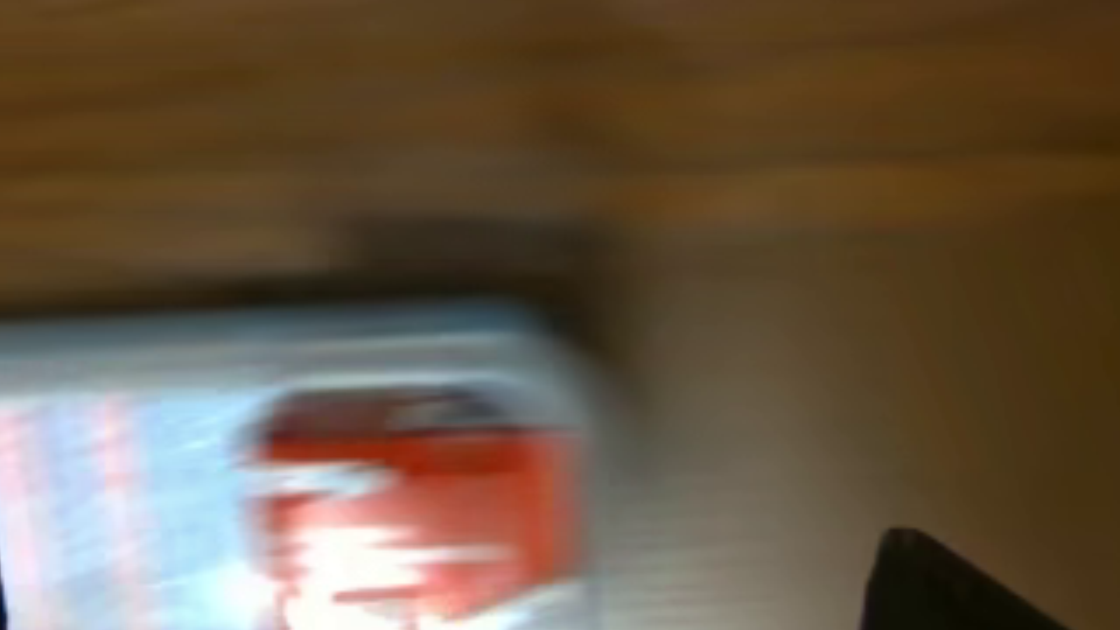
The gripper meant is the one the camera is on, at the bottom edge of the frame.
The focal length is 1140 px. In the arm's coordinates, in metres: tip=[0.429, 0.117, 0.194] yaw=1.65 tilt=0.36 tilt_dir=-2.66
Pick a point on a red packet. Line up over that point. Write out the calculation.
Red packet: at (421, 516)
Spot straight below the gripper: (550, 262)
Gap right in the picture ≈ -0.023 m
Gap up in the picture ≈ -0.046 m
Picture right, in the arm's axes = (cos(yaw), sin(yaw)) = (cos(1.65), sin(1.65)) = (-0.079, 0.997)
Picture up, in the arm's axes = (-sin(yaw), cos(yaw)) = (-0.997, -0.079)
Move = gap right × picture right + gap up × picture up = -0.023 × (-0.079, 0.997) + (-0.046) × (-0.997, -0.079) = (0.048, -0.019) m
Goal = tip + move = (0.429, 0.117) + (0.048, -0.019) = (0.477, 0.098) m
Length of the move = √(0.048² + (-0.019)²) = 0.052 m
Lined up before the move (within 0.02 m)? 0.052 ≥ 0.02, so no
